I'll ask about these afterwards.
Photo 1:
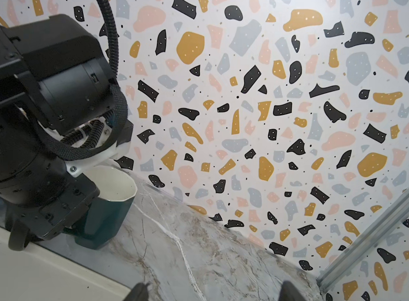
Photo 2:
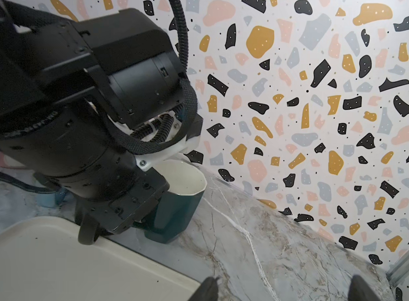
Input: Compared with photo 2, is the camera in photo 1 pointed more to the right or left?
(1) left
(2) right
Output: 2
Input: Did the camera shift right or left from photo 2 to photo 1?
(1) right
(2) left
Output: 1
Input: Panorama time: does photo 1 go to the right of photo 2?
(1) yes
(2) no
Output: 1
